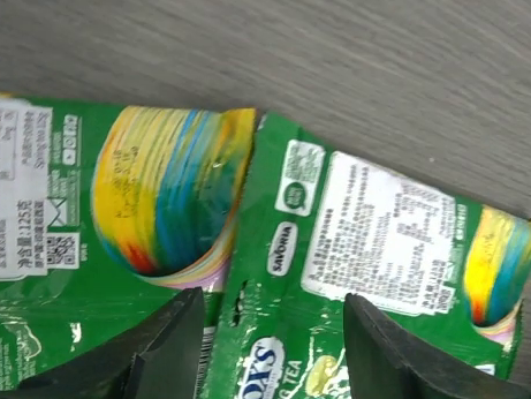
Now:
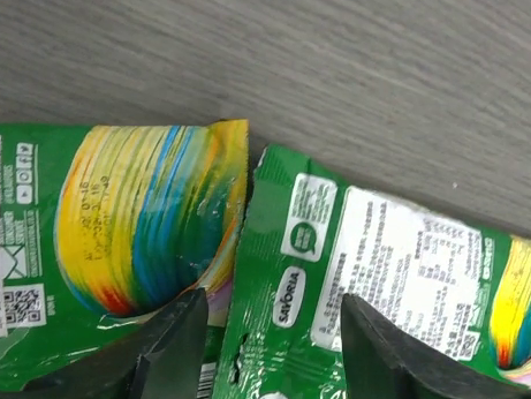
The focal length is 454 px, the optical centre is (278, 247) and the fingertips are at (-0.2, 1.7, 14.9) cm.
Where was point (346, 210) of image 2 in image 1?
[332, 171]
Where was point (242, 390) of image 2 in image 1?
[241, 335]
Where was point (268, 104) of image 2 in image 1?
[265, 80]
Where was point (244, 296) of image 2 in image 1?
[244, 252]
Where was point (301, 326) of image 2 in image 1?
[293, 275]
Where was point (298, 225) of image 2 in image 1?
[290, 185]
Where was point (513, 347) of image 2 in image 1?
[486, 305]
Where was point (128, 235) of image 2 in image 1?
[152, 198]
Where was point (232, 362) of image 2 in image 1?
[233, 306]
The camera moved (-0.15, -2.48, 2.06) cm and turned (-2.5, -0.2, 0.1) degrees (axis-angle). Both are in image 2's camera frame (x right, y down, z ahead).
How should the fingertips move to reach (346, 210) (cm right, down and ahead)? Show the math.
Same point in image 1: (332, 171)
Lens distortion: small
Without the rotation = (332, 171) rotated by (2.5, 0.2, -0.1) degrees = (334, 150)
Shift in y = 150 - 210 = -60 px
Pixels from centre = 150 - 247 = -97 px
Depth = (focal length · move down - pixels from centre · move ahead) / shift = (454 · (-2.48) - (-97) · 2.06) / (-60) = (-1125.92 - (-199.82)) / (-60) = -926.1 / (-60) = 15.4 cm
Right of the camera = (x - centre x) · depth / focal length = (346 - 278) · 15.4 / 454 = 2.3 cm
Down from the camera = (y - centre y) · depth / focal length = (210 - 247) · 15.4 / 454 = -1.3 cm
Offset = (right, down, depth) - fingertips = (2.3, -1.3, 15.4) - (-0.2, 1.7, 14.9) = (2.5, -3.0, 0.5) cm
Between the fingers? no
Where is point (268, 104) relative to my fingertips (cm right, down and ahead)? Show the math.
Same point in image 1: (265, 80)
Lens distortion: small
Without the rotation = (265, 80) rotated by (2.5, 0.2, -0.1) degrees = (266, 57)
Shift in y = 57 - 104 = -47 px
Pixels from centre = 57 - 247 = -190 px
Depth = (focal length · move down - pixels from centre · move ahead) / shift = (454 · (-2.48) - (-190) · 2.06) / (-47) = (-1125.92 - (-391.4)) / (-47) = -734.52 / (-47) = 15.6 cm
Right of the camera = (x - centre x) · depth / focal length = (268 - 278) · 15.6 / 454 = -0.3 cm
Down from the camera = (y - centre y) · depth / focal length = (104 - 247) · 15.6 / 454 = -4.9 cm
Offset = (right, down, depth) - fingertips = (-0.3, -4.9, 15.6) - (-0.2, 1.7, 14.9) = (-0.1, -6.6, 0.7) cm
Between the fingers? no
